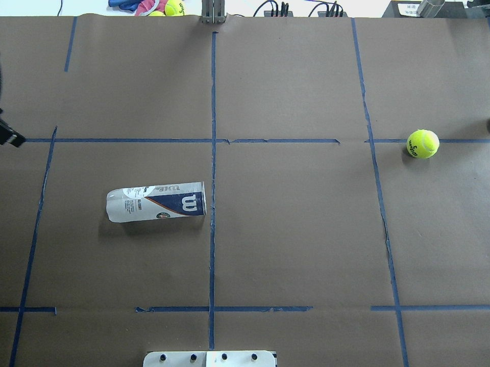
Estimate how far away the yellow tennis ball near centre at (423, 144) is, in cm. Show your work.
Physical size: about 6.8 cm
Edge pixels: (423, 129), (423, 158)
Size in the image = 158 - 129 = 29 px
Focal length: about 360 px
Distance = focal length * physical size / size in the image = 360 * 6.8 / 29 = 84.4 cm
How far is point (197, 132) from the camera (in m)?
0.904
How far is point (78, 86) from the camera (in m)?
0.945
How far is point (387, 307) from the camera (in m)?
0.760
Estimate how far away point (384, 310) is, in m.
0.757
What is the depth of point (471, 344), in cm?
73.6
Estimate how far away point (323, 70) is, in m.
0.977
